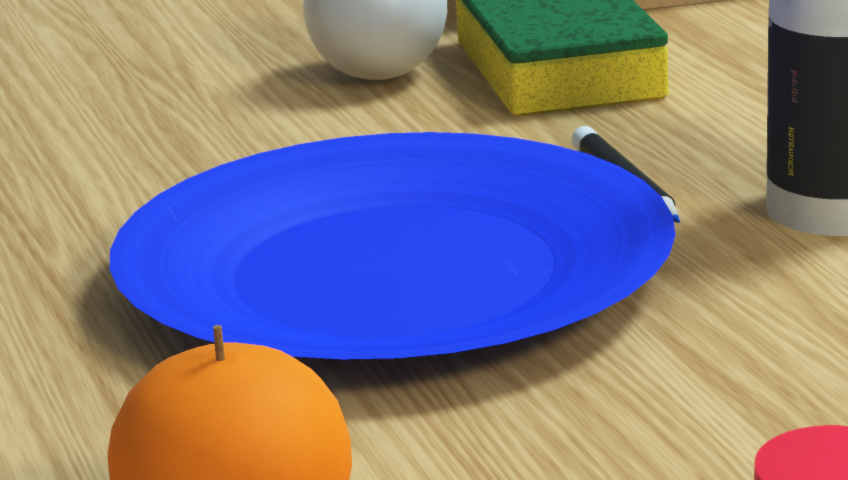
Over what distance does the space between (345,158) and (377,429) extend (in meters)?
0.21

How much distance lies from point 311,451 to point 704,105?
1.362 ft

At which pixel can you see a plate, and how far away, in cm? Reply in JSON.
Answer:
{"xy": [392, 245], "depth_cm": 84.8}

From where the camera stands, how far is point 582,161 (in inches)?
34.68

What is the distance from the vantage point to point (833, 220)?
2.764 ft

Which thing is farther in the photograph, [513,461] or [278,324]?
[278,324]

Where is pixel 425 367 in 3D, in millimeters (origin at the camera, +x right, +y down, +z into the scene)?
(1, 44, 761)

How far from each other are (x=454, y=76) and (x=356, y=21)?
0.06 metres

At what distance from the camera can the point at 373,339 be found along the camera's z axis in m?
0.77

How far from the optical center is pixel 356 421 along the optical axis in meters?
0.73

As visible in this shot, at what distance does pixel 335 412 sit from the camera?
633 millimetres

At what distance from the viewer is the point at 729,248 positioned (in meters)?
0.84

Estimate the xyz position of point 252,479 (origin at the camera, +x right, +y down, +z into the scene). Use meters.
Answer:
(-0.047, 0.066, 0.607)

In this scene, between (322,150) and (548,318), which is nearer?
(548,318)

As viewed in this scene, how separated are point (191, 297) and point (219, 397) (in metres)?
0.18

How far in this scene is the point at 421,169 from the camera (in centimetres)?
89.8

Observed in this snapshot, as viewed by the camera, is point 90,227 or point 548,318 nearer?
point 548,318

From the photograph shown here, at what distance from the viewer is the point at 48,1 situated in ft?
3.87
